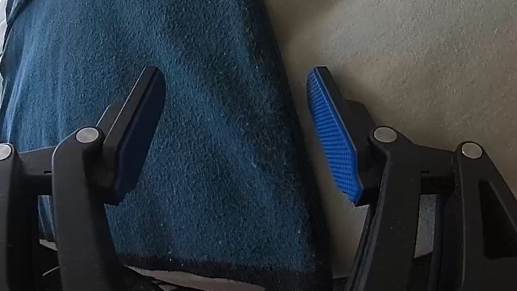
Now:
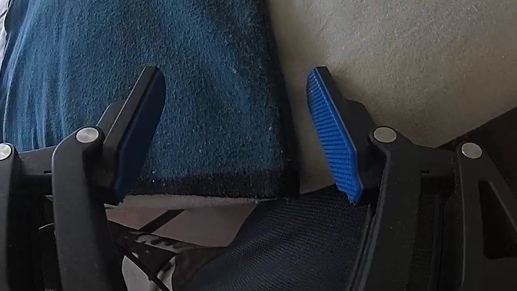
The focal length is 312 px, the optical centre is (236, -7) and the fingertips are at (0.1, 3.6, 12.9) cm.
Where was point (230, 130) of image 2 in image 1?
[253, 224]
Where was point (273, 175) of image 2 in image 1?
[304, 278]
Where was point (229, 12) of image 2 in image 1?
[244, 92]
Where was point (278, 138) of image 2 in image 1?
[309, 241]
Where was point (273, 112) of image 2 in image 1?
[302, 214]
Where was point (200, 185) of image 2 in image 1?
[222, 272]
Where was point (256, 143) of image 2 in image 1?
[283, 242]
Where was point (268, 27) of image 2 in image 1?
[292, 114]
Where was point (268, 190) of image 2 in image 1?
[298, 290]
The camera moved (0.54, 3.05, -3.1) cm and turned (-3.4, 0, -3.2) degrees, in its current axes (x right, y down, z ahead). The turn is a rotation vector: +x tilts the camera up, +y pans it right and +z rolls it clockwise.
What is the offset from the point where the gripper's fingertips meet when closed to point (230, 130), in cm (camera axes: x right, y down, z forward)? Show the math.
Same point in image 1: (253, 224)
Lens distortion: too large to triangulate
Depth by eye ≈ 16.7 cm
Right of the camera ≈ -0.3 cm
Down from the camera ≈ 7.9 cm
From the fingertips = (right, down, depth) − fingertips = (-0.3, 7.9, 16.7) − (0.1, 3.6, 12.9) = (-0.4, 4.3, 3.8) cm
Is that point where the fingertips would close? no
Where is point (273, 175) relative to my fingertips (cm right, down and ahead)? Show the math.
Same point in image 1: (304, 278)
Lens distortion: too large to triangulate
Depth by eye ≈ 14.0 cm
Right of the camera ≈ 1.9 cm
Down from the camera ≈ 9.4 cm
From the fingertips = (right, down, depth) − fingertips = (1.9, 9.4, 14.0) − (0.1, 3.6, 12.9) = (1.8, 5.8, 1.1) cm
Is that point where the fingertips would close? no
